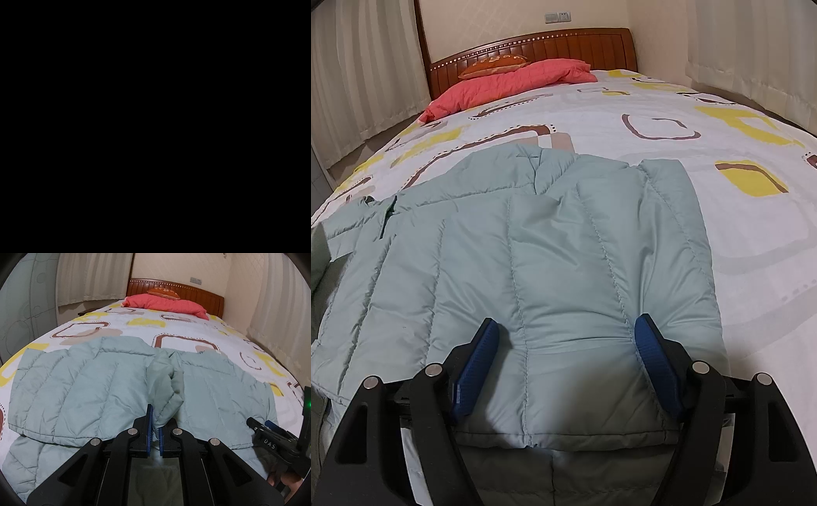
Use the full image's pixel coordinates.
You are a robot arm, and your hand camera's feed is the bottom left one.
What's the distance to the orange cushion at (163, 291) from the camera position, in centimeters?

Looks like 103.6 cm.

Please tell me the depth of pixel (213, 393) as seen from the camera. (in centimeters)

Roughly 18.6 cm from the viewpoint.

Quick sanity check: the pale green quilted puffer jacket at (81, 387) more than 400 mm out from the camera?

no

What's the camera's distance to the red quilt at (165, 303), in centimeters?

101.3 cm, roughly.

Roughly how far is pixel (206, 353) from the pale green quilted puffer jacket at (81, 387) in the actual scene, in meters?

Around 0.297 m, point to point.

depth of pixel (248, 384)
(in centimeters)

Pixel (248, 384) sits about 23.2 cm away.

